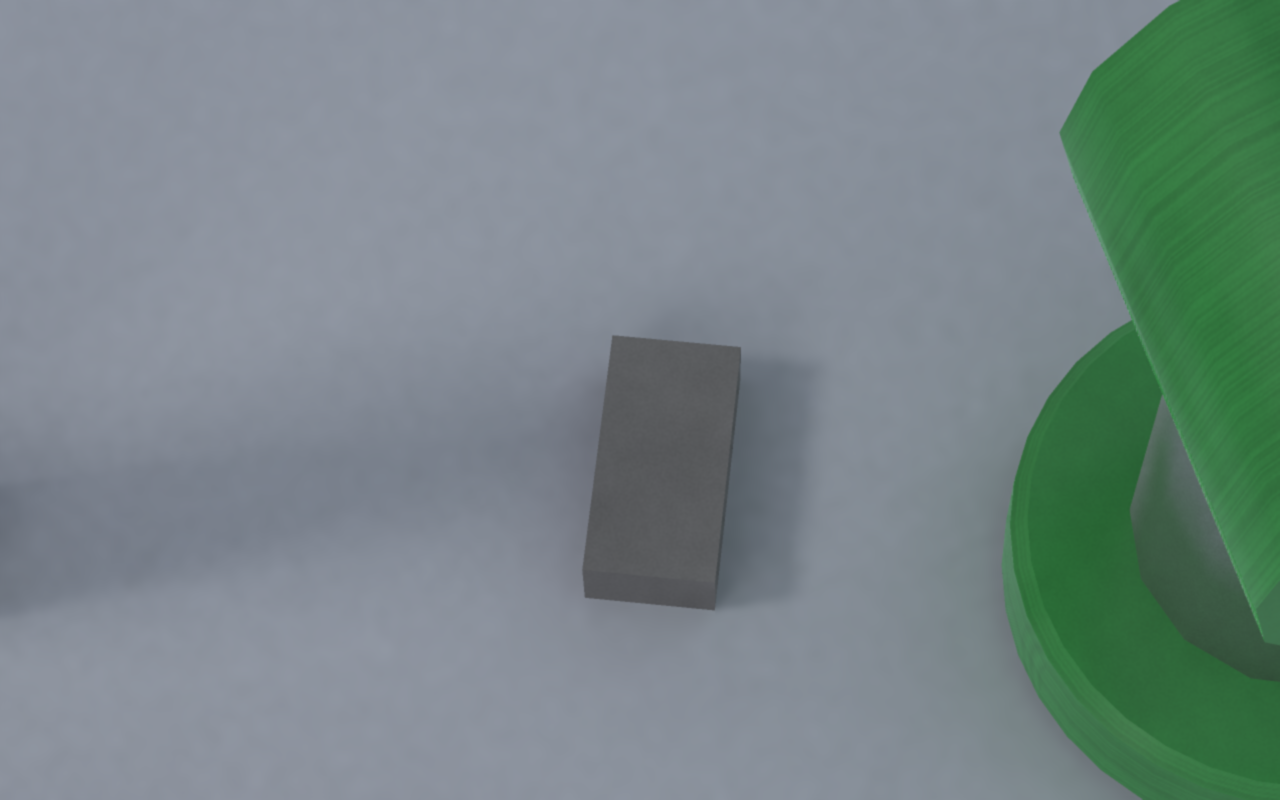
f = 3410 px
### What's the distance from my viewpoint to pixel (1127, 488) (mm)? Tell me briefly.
Looks like 850 mm.

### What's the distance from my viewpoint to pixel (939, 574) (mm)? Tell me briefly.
Looks like 879 mm.

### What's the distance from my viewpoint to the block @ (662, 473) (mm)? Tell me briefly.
Looks like 872 mm.

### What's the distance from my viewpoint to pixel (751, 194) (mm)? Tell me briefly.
Looks like 927 mm.

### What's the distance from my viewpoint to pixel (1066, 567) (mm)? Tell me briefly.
Looks like 842 mm.

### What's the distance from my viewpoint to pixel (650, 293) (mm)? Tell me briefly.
Looks like 915 mm.

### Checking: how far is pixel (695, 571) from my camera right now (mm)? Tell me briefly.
860 mm, roughly.

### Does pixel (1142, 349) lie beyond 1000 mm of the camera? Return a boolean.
false

